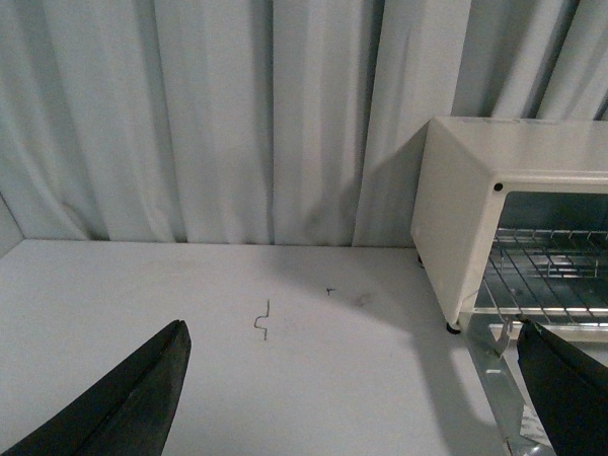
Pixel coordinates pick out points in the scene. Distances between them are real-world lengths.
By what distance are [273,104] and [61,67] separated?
0.813 ft

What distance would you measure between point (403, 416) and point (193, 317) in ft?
0.86

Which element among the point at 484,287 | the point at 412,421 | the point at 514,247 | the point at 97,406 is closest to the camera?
the point at 97,406

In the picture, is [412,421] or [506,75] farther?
[506,75]

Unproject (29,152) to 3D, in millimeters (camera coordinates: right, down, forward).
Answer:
(-365, -100, 540)

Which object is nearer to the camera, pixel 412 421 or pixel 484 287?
pixel 412 421

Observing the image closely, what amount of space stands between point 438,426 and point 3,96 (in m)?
0.61

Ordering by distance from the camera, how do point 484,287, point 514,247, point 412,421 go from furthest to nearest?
point 514,247, point 484,287, point 412,421

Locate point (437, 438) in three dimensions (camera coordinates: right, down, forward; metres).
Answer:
(0.117, 0.184, 0.346)

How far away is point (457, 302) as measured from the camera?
0.41 metres

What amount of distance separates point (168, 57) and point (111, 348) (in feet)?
1.09

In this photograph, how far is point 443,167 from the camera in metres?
0.46

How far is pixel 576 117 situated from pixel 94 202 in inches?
25.95

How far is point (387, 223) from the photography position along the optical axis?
59.2 centimetres

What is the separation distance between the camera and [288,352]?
0.43m

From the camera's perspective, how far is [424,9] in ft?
1.43

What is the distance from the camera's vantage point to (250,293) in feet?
1.71

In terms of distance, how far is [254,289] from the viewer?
20.80 inches

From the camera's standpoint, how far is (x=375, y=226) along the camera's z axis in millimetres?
595

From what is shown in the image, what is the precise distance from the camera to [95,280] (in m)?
0.54

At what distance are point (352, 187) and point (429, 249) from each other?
5.32 inches

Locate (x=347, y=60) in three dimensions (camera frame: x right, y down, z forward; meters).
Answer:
(0.050, -0.195, 0.475)
